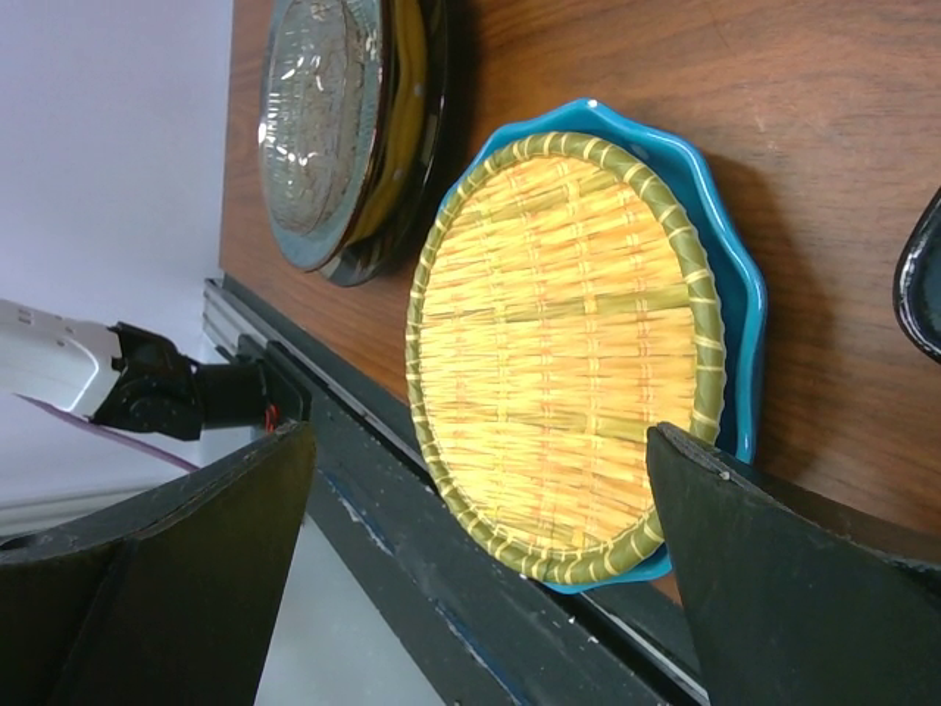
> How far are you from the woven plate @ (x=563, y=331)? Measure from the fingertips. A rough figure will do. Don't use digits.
Ninety-nine millimetres
